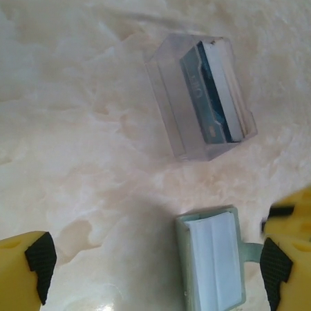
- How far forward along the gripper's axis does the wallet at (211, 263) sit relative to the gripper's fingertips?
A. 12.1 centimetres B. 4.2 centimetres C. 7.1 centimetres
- A
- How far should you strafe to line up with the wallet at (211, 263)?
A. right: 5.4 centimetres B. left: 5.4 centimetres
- A
